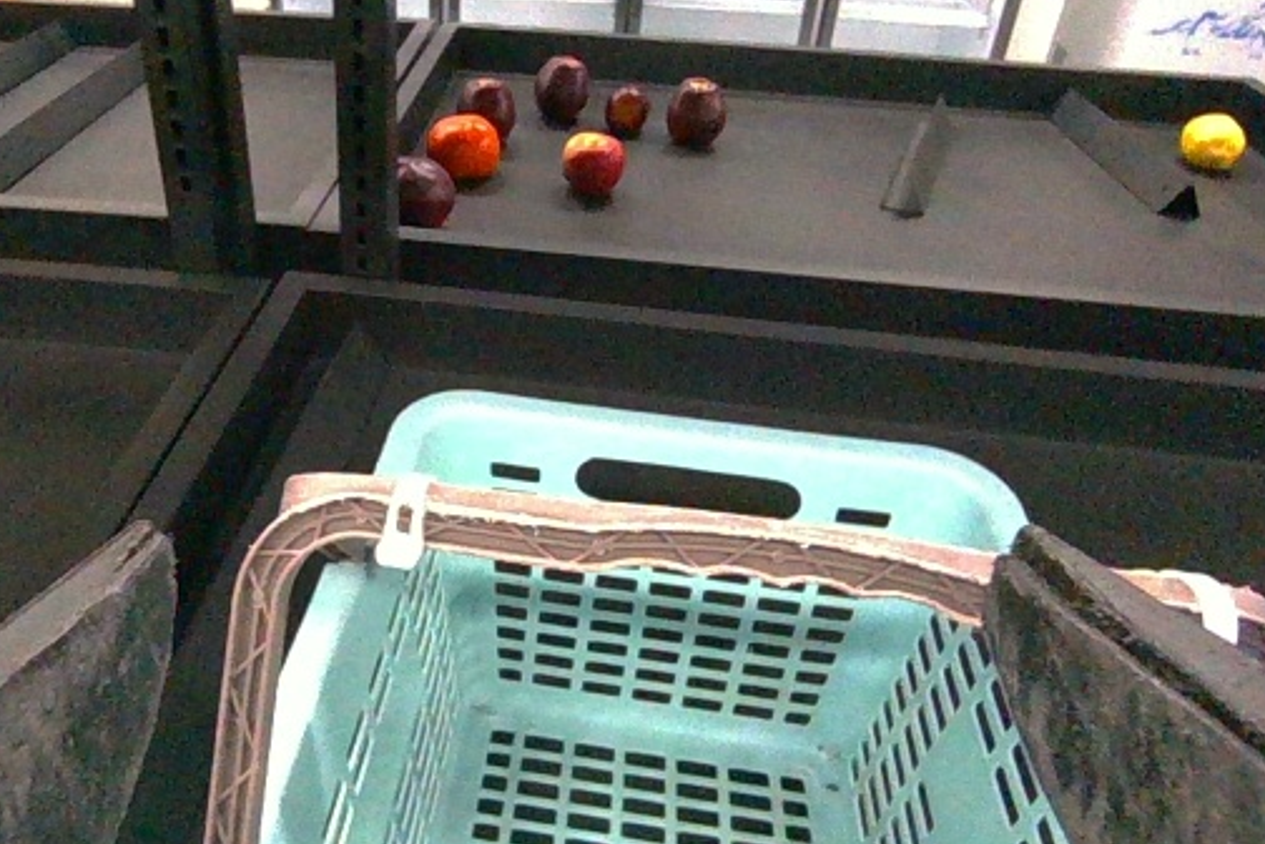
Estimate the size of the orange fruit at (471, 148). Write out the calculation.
Real size: about 9.0 cm
Edges: (427, 148), (500, 148)
Apparent size = 500 - 427 = 73 px
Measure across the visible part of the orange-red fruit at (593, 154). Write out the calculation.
Real size: about 8.2 cm
Edges: (593, 131), (593, 197)
Apparent size = 197 - 131 = 66 px
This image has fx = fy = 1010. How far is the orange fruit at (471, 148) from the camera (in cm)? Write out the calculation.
Depth = focal length * real size / apparent size = 1010 * 9.0 / 73 = 124.5 cm
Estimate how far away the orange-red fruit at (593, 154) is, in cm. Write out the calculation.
Depth = focal length * real size / apparent size = 1010 * 8.2 / 66 = 125.5 cm
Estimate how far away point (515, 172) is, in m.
1.301
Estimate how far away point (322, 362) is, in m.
0.845
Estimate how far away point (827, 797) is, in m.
0.527
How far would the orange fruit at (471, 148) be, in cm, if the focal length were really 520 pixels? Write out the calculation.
Depth = focal length * real size / apparent size = 520 * 9.0 / 73 = 64.1 cm
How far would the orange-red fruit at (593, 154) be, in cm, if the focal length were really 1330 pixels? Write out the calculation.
Depth = focal length * real size / apparent size = 1330 * 8.2 / 66 = 165.2 cm
